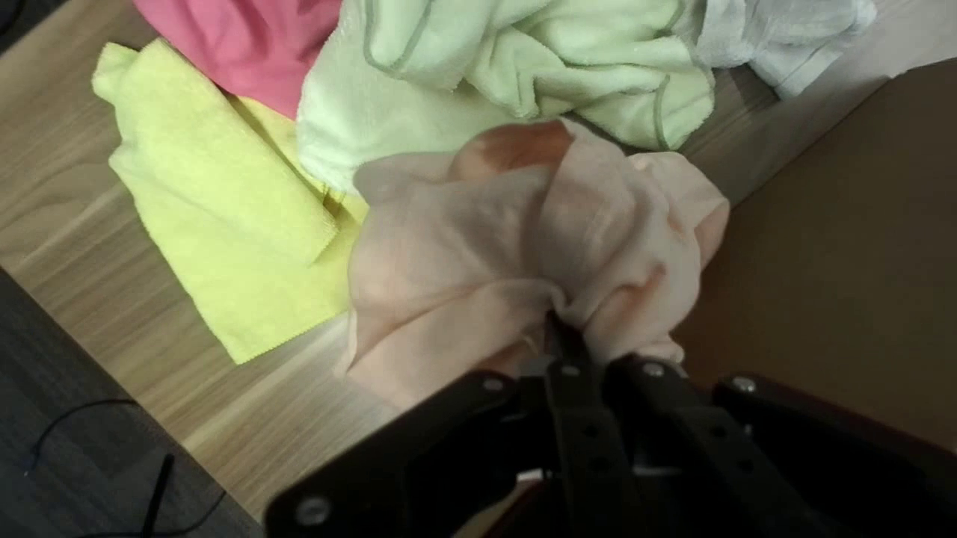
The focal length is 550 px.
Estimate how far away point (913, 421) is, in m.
0.18
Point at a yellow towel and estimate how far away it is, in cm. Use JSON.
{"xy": [250, 229], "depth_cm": 35.1}
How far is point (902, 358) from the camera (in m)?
0.20
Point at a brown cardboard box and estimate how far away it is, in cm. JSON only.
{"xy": [825, 312], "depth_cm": 25.5}
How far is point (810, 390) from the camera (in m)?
0.22
